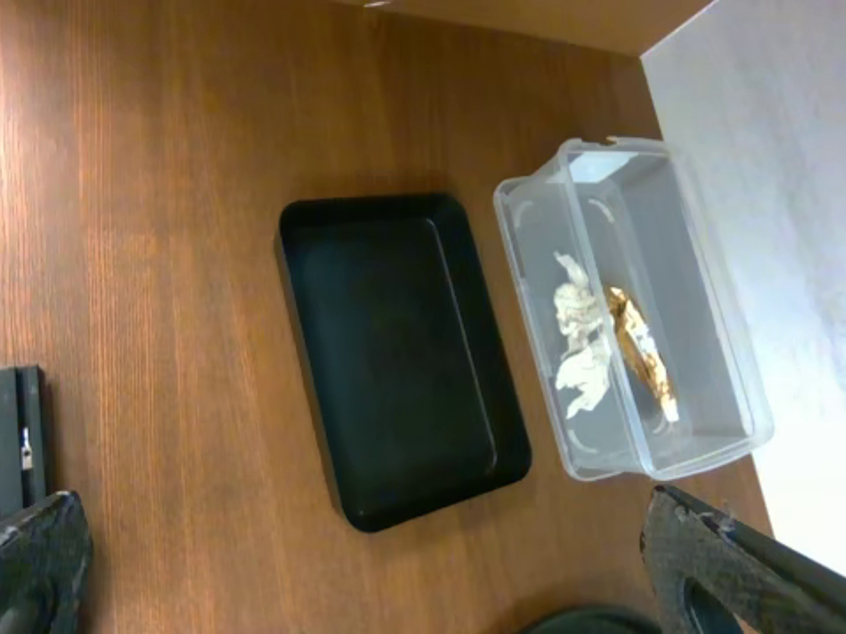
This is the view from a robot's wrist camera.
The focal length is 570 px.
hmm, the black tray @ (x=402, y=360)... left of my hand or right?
Right, I think.
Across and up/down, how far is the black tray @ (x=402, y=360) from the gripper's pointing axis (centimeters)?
You'd move 3 centimeters right and 19 centimeters down.
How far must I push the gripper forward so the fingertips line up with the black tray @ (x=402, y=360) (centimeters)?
The black tray @ (x=402, y=360): 38 centimeters.
